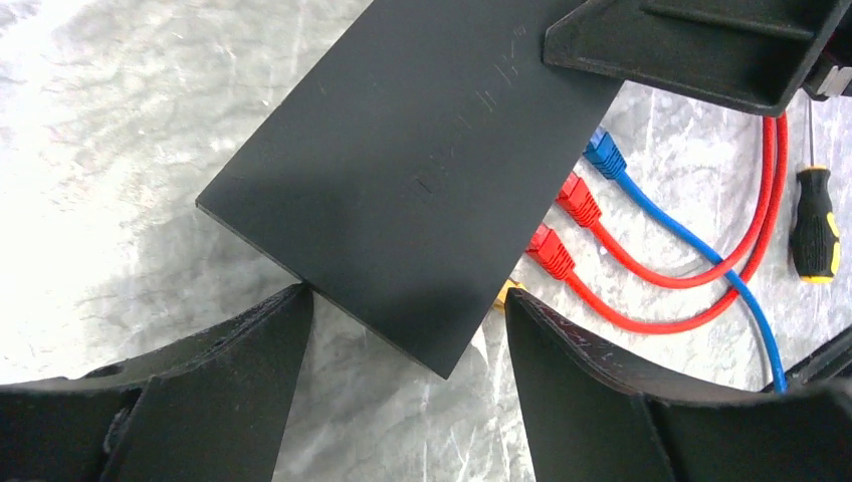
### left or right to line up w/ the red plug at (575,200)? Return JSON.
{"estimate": "right"}

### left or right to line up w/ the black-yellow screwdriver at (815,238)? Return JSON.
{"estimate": "right"}

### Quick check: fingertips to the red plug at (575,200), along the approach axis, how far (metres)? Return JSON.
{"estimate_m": 0.061}

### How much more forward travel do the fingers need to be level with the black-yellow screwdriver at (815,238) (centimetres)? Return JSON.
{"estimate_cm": 11.5}

